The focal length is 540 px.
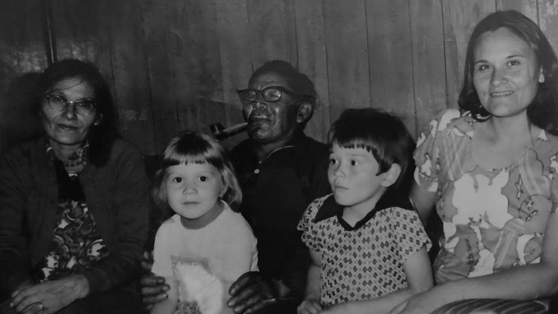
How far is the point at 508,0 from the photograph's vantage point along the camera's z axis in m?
1.37

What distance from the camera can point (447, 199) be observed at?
131 cm

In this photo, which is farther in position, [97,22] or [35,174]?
[97,22]

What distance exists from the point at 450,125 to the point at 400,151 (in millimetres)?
136

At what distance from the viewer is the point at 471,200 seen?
1263 millimetres

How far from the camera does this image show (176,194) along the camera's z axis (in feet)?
4.87

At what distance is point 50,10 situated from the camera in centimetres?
199

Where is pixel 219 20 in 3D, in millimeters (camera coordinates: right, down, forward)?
(-202, -463, 1834)

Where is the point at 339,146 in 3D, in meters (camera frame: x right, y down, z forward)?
(0.15, -0.02, 1.32)

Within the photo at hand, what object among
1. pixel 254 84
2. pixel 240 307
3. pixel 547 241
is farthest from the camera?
pixel 254 84

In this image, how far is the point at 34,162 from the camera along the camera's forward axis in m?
1.64

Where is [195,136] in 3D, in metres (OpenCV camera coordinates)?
(-0.24, -0.06, 1.54)

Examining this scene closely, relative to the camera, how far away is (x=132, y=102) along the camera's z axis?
202cm

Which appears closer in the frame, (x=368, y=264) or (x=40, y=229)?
(x=368, y=264)

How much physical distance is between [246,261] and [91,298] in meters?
0.46

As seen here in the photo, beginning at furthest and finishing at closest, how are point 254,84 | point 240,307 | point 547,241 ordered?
point 254,84 → point 240,307 → point 547,241

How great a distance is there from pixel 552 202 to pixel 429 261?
30 centimetres

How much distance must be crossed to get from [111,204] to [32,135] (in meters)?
0.53

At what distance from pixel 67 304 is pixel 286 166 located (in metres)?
0.74

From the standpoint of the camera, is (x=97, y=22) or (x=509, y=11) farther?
(x=97, y=22)

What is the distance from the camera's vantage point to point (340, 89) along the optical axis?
67.2 inches

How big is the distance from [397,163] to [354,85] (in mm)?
413

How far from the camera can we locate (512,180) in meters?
1.21
